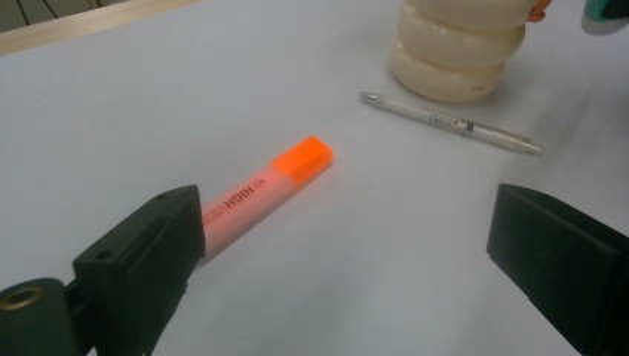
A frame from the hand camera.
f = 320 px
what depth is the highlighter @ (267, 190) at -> That's 20.2 cm.
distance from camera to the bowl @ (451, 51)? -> That's 24.4 cm.
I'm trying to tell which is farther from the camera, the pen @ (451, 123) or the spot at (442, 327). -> My answer is the pen @ (451, 123).
